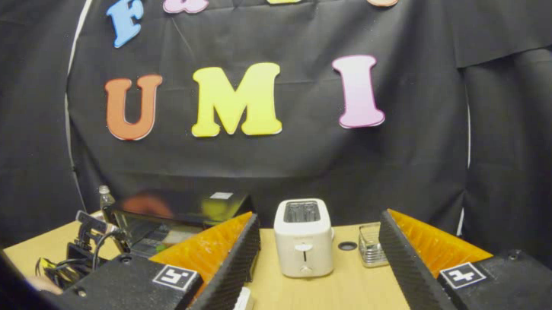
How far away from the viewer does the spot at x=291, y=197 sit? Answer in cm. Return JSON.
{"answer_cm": 91.4}

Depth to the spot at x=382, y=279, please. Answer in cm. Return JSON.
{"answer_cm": 47.0}

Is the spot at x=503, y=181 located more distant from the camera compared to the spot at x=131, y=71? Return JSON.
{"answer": false}

